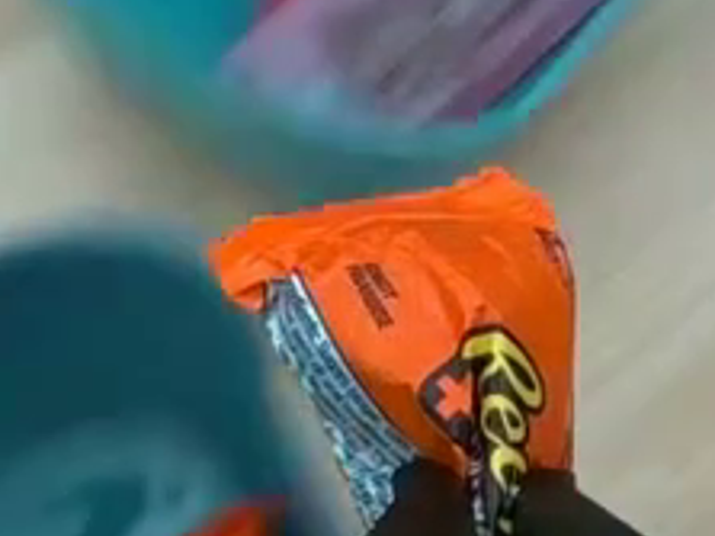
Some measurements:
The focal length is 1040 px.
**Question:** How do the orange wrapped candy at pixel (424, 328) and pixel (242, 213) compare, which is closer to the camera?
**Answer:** It's the orange wrapped candy at pixel (424, 328).

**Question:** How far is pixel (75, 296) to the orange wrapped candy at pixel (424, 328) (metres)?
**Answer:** Roughly 0.099 metres.

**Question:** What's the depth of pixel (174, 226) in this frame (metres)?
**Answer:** 0.259 metres or so.

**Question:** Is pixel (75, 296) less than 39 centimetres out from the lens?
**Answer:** yes

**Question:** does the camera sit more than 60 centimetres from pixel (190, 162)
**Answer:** no

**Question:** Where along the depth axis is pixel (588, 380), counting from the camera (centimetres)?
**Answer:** Approximately 25.2 centimetres.

